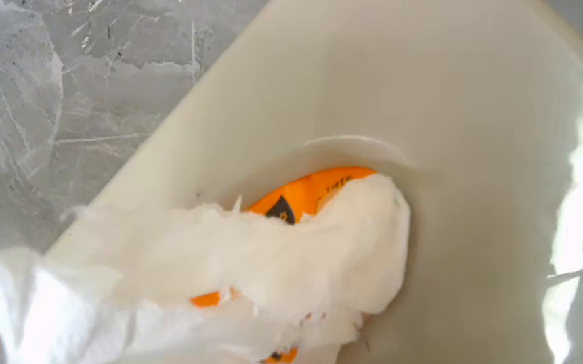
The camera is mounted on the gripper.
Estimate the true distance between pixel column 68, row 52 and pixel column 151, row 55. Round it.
6 cm
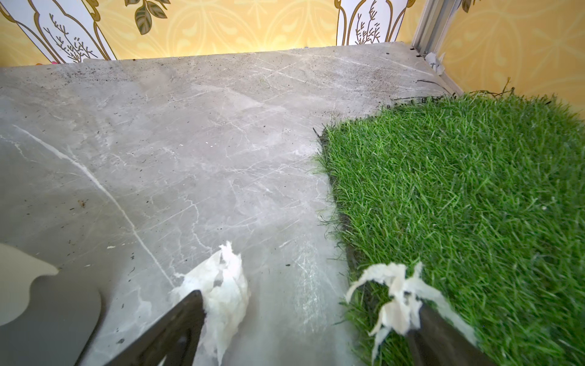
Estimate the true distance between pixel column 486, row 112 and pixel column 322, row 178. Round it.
19 cm
